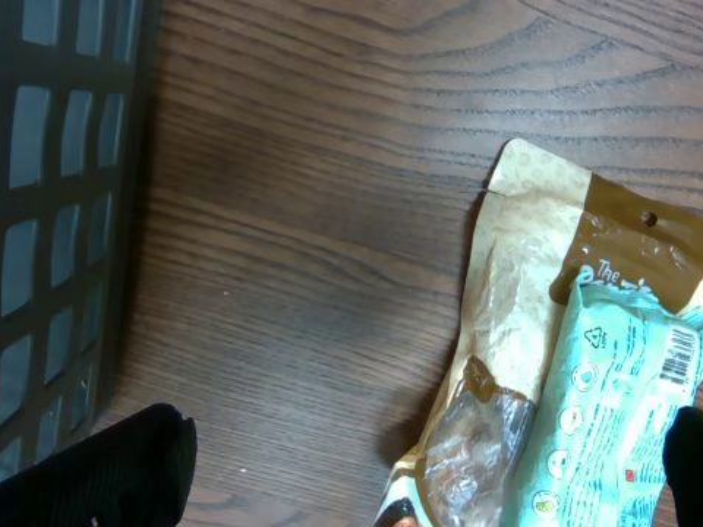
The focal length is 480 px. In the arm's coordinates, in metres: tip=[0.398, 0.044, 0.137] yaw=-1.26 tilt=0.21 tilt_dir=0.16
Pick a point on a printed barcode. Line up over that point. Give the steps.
Printed barcode: at (683, 343)
Going straight down, the gripper lands at: (403, 260)
Error right in the picture ≈ 0.127 m
Error up in the picture ≈ -0.030 m
Picture right, in the arm's axes = (cos(yaw), sin(yaw)) = (cos(-1.26), sin(-1.26)) = (0.306, -0.952)
Picture up, in the arm's axes = (-sin(yaw), cos(yaw)) = (0.952, 0.306)
Move = error right × picture right + error up × picture up = 0.127 × (0.306, -0.952) + (-0.030) × (0.952, 0.306) = (0.010, -0.130) m
New position = tip + move = (0.398, 0.044) + (0.010, -0.130) = (0.408, -0.086) m
Length of the move = √(0.010² + (-0.130)²) = 0.130 m
Already lined up (within 0.02 m)? 0.130 ≥ 0.02, so no
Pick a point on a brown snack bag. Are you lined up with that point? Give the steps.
Brown snack bag: at (568, 227)
Going straight down, the gripper lands at: (403, 260)
Error right in the picture ≈ 0.075 m
Error up in the picture ≈ 0.020 m
Picture right, in the arm's axes = (cos(yaw), sin(yaw)) = (cos(-1.26), sin(-1.26)) = (0.306, -0.952)
Picture up, in the arm's axes = (-sin(yaw), cos(yaw)) = (0.952, 0.306)
Move = error right × picture right + error up × picture up = 0.075 × (0.306, -0.952) + 0.020 × (0.952, 0.306) = (0.042, -0.065) m
New position = tip + move = (0.398, 0.044) + (0.042, -0.065) = (0.440, -0.021) m
Length of the move = √(0.042² + (-0.065)²) = 0.077 m
Lined up (within 0.02 m)? 0.077 ≥ 0.02, so no
